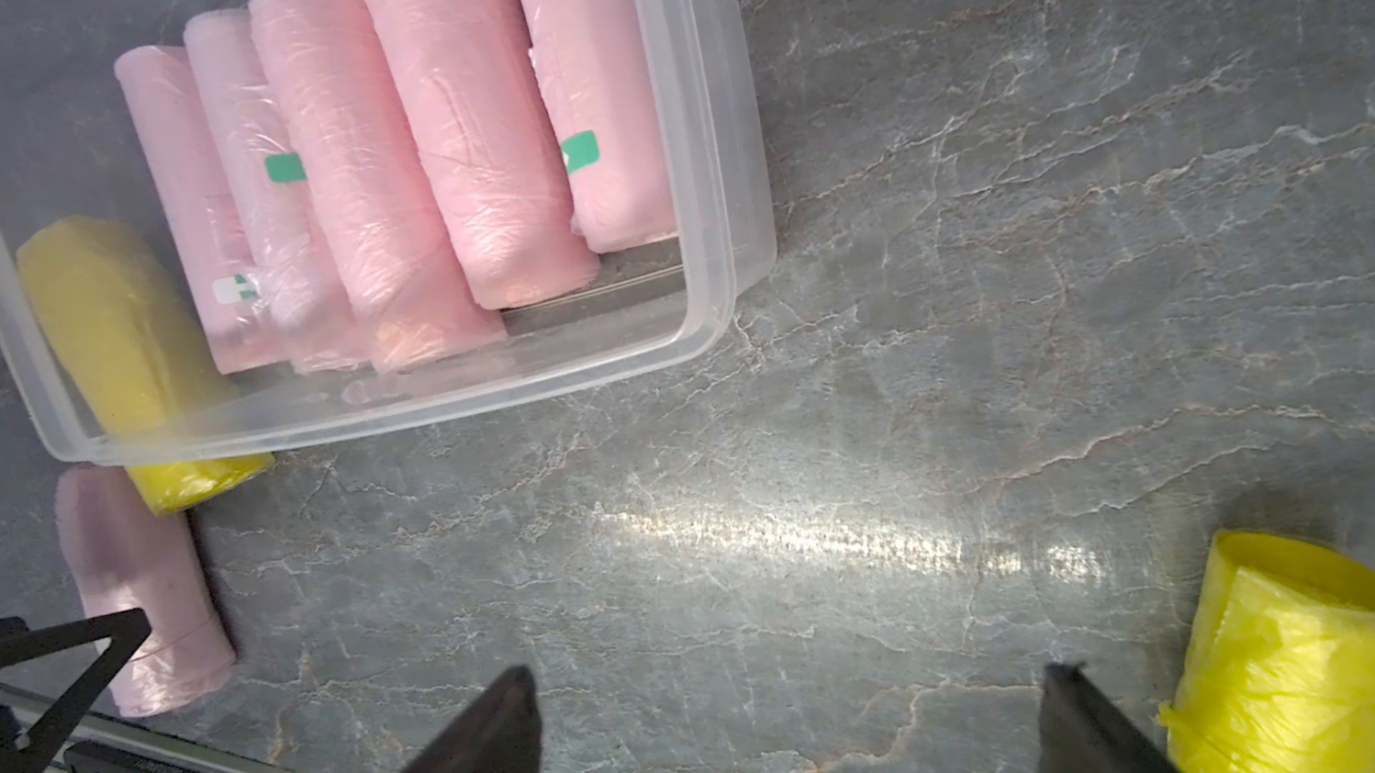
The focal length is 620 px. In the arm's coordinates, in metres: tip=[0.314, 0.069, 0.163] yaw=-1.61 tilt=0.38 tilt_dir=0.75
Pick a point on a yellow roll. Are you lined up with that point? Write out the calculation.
Yellow roll: at (1307, 648)
Where the gripper would land: (892, 416)
Error right in the image: about 0.120 m
Error up in the image: about -0.038 m
Image right, in the arm's axes = (cos(yaw), sin(yaw)) = (cos(-1.61), sin(-1.61)) = (-0.039, -0.999)
Image up, in the arm's axes = (-sin(yaw), cos(yaw)) = (0.999, -0.039)
Move = error right * image right + error up * image up = 0.120 * (-0.039, -0.999) + (-0.038) * (0.999, -0.039) = (-0.043, -0.118) m
Target = tip + move = (0.314, 0.069) + (-0.043, -0.118) = (0.271, -0.049) m
Distance to move = sqrt((-0.043)^2 + (-0.118)^2) = 0.126 m
Lined up (within 0.02 m)? 0.126 >= 0.02, so no
